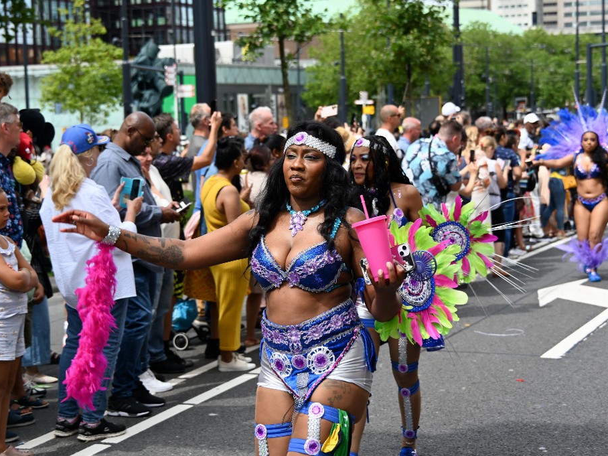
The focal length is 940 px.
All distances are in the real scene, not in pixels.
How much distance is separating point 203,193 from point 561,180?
1053 centimetres

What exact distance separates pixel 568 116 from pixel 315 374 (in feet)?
31.0

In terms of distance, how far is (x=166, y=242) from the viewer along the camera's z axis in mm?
4338

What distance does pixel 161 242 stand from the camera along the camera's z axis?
4.33 meters

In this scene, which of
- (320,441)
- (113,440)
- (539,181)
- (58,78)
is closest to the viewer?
(320,441)

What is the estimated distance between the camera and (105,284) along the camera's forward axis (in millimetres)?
5425

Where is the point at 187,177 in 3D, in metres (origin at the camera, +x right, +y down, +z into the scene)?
(-1.09, -0.47, 8.81)

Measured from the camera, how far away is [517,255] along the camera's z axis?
14.9 meters

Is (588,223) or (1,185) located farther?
(588,223)

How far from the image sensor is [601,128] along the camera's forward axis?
39.6 feet

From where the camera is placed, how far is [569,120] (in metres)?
12.5

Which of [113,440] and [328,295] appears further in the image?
[113,440]

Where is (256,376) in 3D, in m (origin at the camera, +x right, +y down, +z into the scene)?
(-0.38, 1.20, 7.63)

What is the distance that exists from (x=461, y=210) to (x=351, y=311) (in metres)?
1.82

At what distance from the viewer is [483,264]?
554cm

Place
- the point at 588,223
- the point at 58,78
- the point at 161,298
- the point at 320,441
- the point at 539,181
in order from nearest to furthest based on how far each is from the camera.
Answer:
the point at 320,441, the point at 161,298, the point at 588,223, the point at 539,181, the point at 58,78

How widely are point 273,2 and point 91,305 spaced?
1345 cm

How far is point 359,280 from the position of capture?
456 centimetres

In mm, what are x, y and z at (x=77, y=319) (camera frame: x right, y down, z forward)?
(-1488, 602, 6217)

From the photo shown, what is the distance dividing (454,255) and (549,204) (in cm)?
1253

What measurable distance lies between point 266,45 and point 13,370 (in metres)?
14.0

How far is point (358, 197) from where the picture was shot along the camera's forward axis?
4455 millimetres

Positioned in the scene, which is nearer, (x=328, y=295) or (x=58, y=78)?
(x=328, y=295)
